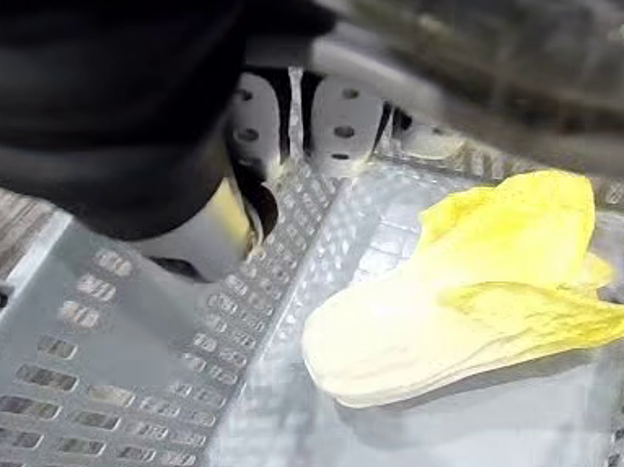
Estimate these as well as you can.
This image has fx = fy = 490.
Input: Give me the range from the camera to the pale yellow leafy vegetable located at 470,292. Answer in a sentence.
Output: The pale yellow leafy vegetable located at 470,292 appears at a camera distance of 28.0 centimeters.
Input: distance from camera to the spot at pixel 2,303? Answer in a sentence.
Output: In this image, the depth of the spot at pixel 2,303 is roughly 17.8 centimeters.
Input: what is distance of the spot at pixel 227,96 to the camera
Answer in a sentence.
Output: In camera coordinates, the spot at pixel 227,96 has a depth of 6.7 centimeters.
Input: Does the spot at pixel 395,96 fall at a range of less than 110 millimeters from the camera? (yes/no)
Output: yes
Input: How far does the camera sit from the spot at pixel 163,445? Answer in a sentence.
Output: The spot at pixel 163,445 sits 28.8 centimeters from the camera.
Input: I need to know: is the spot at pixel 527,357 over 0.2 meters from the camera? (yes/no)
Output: yes
